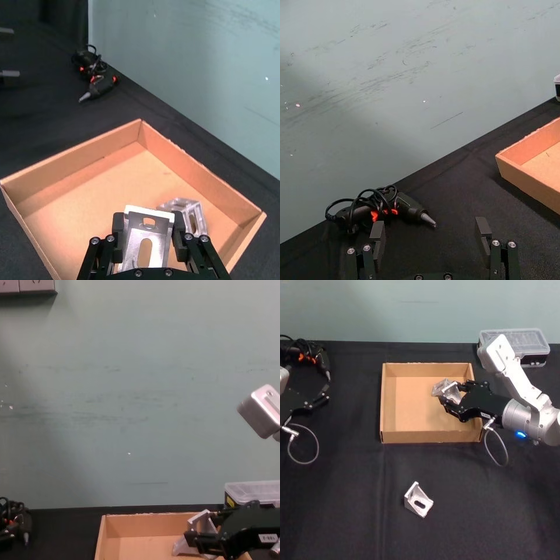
Operator: i need the depth for the point at x=220, y=210
(in millimeters) A rough figure will do. Number only.
Robot: 297
Operator: I'd like the distance from the camera to the iron @ x=146, y=228. (in millimeters) A rough figure will do. Number only.
Robot: 159
Operator: Depth of the point at x=214, y=28 from the viewer? (in millimeters) A rough figure will do. Number only.
Robot: 621
Operator: Would you say the point at x=193, y=162 is behind the point at x=267, y=59, depth-wise, from the camera's view?
Robot: Nope
Operator: Find the distance between the point at x=71, y=243 and the camera. (in millimeters) A rough figure will do. Number only.
Robot: 226
Operator: I want to know how far the point at x=93, y=161 is from the camera. (in millimeters) A rough figure will do. Number only.
Robot: 310
Operator: How far off is the point at x=22, y=130 from whoever took this picture? (in millimeters) A rough figure will do. Number only.
Robot: 333
